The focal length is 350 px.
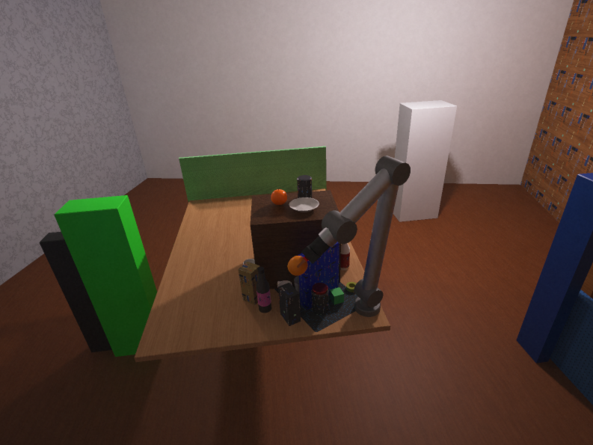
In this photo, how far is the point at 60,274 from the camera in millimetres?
2278

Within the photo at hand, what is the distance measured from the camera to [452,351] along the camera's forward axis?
250.0 centimetres

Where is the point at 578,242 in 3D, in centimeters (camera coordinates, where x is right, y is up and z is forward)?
(158.5, -11.4, 196.1)

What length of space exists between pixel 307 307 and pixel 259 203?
1.853 ft

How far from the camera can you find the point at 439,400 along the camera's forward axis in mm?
2179

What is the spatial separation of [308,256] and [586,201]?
5.504 feet

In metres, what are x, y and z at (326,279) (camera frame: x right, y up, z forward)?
(0.138, -0.265, 1.625)

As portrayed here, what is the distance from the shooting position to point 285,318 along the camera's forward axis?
1.56 m

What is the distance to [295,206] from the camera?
1.70 meters

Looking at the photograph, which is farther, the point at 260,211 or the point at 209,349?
the point at 260,211

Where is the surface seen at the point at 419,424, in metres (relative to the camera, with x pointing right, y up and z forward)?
(0.721, -1.190, 2.056)

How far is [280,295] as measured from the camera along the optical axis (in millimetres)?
1529

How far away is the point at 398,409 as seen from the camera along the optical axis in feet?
7.02

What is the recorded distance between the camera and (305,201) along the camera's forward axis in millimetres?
1734

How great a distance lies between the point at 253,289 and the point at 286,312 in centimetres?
20.4

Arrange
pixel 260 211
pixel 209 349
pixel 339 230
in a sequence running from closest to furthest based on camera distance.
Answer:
pixel 339 230
pixel 209 349
pixel 260 211

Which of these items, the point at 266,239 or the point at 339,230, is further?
the point at 266,239

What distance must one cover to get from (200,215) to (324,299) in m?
1.31

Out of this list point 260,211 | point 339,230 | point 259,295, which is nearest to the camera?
point 339,230

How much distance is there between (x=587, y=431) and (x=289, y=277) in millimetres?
1936

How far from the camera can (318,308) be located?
1.56 metres

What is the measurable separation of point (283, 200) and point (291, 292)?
18.28 inches
